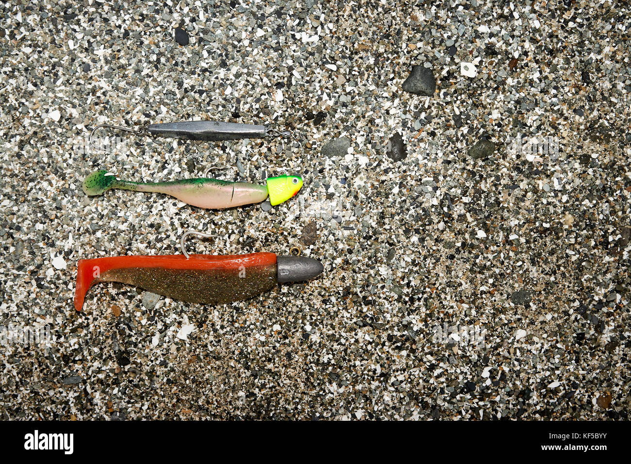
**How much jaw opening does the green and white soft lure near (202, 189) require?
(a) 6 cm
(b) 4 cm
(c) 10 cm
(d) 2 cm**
d

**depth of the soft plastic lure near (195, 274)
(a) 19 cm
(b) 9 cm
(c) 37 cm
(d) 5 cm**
c

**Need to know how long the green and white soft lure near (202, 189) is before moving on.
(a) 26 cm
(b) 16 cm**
b

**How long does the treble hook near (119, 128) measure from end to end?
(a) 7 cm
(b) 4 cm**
b

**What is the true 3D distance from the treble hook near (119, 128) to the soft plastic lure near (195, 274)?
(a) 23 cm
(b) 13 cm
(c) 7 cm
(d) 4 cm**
b

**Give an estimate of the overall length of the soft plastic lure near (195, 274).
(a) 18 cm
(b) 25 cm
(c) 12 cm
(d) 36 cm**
a

